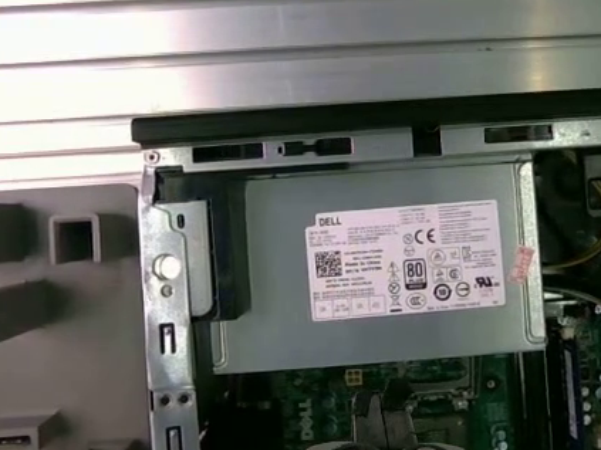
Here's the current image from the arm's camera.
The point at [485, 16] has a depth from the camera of 375 mm.
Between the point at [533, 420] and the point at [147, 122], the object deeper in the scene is the point at [533, 420].
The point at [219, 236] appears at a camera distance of 218 mm.
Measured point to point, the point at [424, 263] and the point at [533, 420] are 201 mm apart.
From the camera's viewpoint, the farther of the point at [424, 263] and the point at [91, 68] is the point at [91, 68].
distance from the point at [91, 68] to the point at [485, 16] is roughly 275 mm
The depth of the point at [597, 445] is 341 mm.
